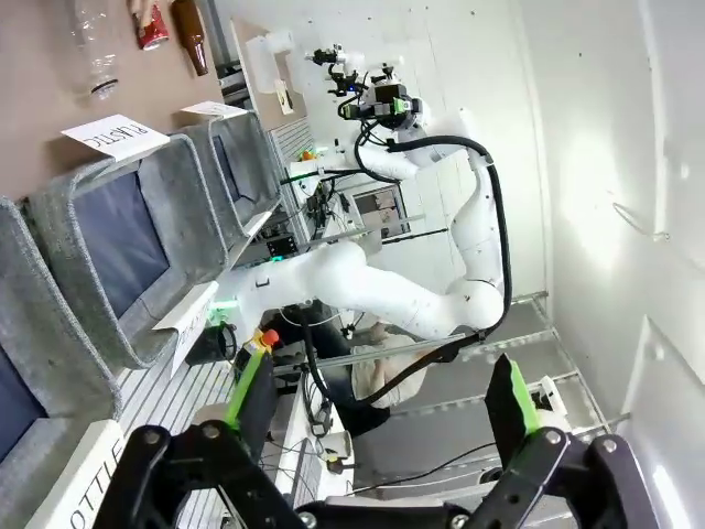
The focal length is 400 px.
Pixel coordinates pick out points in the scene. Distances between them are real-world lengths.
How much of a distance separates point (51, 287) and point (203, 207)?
340 millimetres

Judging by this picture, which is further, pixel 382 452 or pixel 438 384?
pixel 438 384

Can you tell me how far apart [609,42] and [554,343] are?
2.813m

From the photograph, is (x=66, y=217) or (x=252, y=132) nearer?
(x=66, y=217)

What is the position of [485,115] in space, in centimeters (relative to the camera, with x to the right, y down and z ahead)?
(118.0, -138.0, 323.8)

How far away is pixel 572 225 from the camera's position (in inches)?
118.99

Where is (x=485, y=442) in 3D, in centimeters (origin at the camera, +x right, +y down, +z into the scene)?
(105.0, 136.2, 284.3)

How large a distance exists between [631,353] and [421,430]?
176.8 centimetres

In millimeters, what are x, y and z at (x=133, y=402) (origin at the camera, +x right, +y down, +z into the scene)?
(-390, 236, 612)

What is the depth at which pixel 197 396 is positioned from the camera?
81.4cm

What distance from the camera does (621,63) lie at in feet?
5.209

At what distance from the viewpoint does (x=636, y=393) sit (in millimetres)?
2235

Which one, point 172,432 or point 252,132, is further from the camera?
point 252,132

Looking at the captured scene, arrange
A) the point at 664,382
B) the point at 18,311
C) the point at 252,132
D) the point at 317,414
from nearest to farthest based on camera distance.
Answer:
the point at 18,311
the point at 252,132
the point at 317,414
the point at 664,382

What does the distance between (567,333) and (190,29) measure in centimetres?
400.3

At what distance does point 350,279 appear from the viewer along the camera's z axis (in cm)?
85.7

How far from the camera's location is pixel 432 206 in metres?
3.695

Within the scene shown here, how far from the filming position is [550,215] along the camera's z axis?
3.515m

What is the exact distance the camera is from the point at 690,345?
155.1 cm

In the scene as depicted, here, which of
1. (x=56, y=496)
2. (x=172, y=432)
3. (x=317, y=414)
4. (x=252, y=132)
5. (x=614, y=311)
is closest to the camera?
(x=56, y=496)

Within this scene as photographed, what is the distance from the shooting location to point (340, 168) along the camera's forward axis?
1.970 m

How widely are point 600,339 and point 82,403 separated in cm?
339.9

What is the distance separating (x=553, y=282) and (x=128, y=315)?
410.5cm
